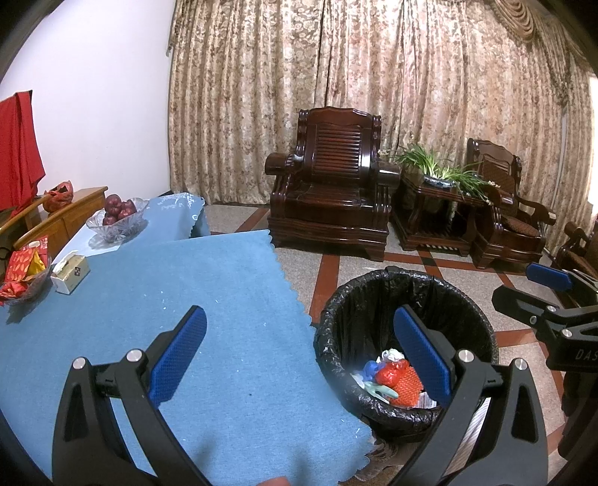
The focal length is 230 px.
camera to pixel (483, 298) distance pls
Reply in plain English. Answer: That's 1094 millimetres.
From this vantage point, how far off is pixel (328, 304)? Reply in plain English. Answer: 382 millimetres or so.
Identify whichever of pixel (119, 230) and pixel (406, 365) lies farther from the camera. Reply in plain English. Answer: Pixel (119, 230).
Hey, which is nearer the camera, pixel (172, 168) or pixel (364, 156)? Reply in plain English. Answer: Pixel (364, 156) is closest.
